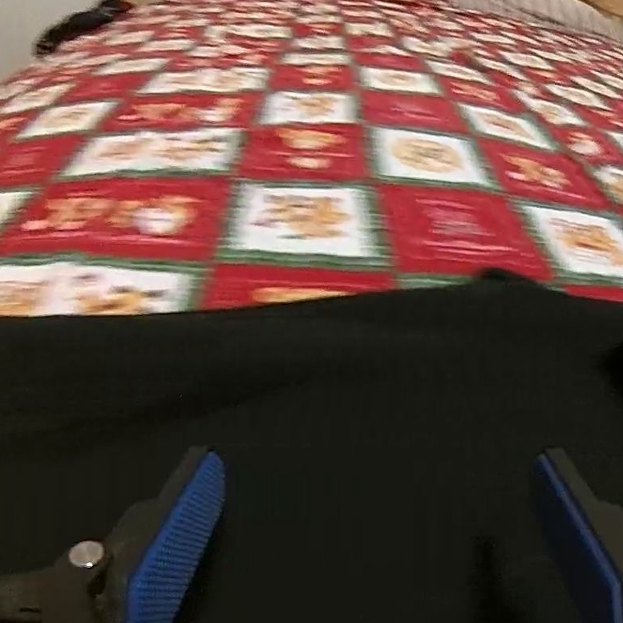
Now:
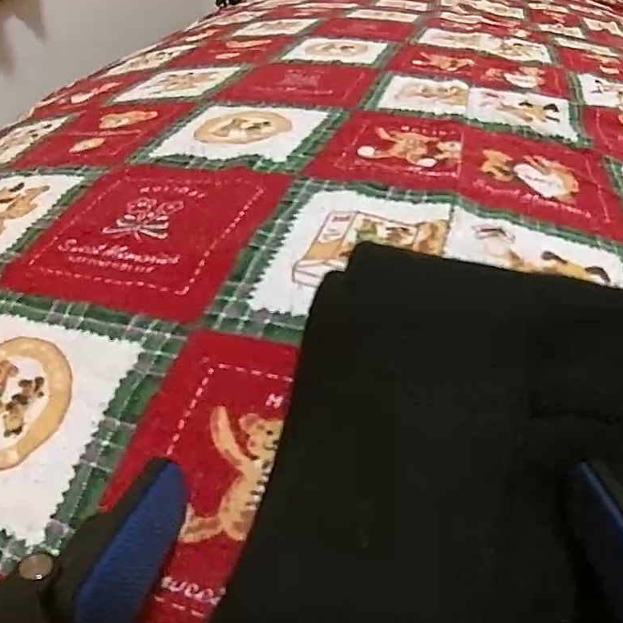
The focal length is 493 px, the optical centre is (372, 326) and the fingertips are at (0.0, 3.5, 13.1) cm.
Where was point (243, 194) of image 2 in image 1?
out of view
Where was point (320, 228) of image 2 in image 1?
out of view
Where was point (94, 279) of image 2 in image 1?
out of view
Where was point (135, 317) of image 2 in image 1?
out of view
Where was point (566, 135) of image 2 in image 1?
[211, 167]
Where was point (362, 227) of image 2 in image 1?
[3, 293]
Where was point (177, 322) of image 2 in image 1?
out of view
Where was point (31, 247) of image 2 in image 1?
out of view
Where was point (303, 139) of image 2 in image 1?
out of view
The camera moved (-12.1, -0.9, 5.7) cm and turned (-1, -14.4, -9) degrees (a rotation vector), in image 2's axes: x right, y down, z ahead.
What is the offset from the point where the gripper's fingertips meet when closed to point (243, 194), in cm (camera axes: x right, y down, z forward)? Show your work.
In image 1: out of view, so can't triangulate
Depth by eye ≈ 18.9 cm
Right of the camera ≈ -5.2 cm
Down from the camera ≈ -5.3 cm
From the fingertips = (right, down, depth) − fingertips = (-5.2, -5.3, 18.9) − (0.0, 3.5, 13.1) = (-5.2, -8.8, 5.8) cm
Between the fingers? no
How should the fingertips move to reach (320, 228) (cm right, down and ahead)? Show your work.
In image 1: out of view, so can't triangulate
Depth by eye ≈ 17.4 cm
Right of the camera = (x − centre x) × depth ÷ focal length = (320 − 372) × 17.4 ÷ 493 = -1.8 cm
Down from the camera = (y − centre y) × depth ÷ focal length = (228 − 326) × 17.4 ÷ 493 = -3.5 cm
From the fingertips = (right, down, depth) − fingertips = (-1.8, -3.5, 17.4) − (0.0, 3.5, 13.1) = (-1.8, -7.0, 4.3) cm
Between the fingers? no
